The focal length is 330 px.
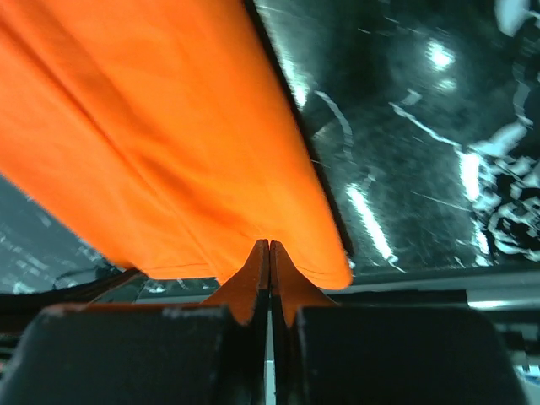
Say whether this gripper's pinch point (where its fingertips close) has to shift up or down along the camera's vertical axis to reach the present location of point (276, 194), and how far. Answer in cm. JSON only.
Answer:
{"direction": "up", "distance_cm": 2.6}

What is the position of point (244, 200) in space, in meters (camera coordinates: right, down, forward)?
(-0.018, -0.003, 0.202)

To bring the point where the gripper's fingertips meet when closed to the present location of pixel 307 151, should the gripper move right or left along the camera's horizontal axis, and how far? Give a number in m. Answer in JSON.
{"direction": "right", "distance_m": 0.019}

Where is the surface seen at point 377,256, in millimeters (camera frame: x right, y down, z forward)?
(67, 32, 213)

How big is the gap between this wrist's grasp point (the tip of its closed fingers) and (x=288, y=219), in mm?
51

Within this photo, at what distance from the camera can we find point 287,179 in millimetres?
175

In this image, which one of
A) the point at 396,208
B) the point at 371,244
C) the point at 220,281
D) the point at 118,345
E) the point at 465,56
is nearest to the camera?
the point at 118,345

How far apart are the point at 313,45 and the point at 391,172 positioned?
0.234 ft

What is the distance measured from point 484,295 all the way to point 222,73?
22.1cm

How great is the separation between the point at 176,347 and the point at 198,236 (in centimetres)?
20.5

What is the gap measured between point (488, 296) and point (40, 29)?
0.299m

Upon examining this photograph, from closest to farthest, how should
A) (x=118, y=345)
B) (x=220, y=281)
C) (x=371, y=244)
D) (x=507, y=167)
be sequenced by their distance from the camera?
(x=118, y=345)
(x=507, y=167)
(x=371, y=244)
(x=220, y=281)

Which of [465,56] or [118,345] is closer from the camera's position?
[118,345]

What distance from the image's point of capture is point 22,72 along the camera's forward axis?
0.561ft

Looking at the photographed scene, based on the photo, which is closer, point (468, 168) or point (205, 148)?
point (468, 168)

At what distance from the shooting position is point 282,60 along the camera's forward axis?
13.5cm

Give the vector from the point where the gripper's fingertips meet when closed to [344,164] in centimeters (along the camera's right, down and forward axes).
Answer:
(3.7, -4.0, 1.6)

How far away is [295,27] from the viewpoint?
0.124 m

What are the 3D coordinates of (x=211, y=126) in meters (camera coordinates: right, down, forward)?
(-0.031, -0.040, 0.167)

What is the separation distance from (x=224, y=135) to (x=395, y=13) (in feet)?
0.303

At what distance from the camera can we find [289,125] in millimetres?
155

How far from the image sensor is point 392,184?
167 millimetres

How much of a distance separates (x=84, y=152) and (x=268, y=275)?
0.163 meters

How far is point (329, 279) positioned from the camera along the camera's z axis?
22.5 centimetres

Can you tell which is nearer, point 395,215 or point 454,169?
point 454,169

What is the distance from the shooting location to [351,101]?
5.53 inches

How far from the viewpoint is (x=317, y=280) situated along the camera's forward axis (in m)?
0.229
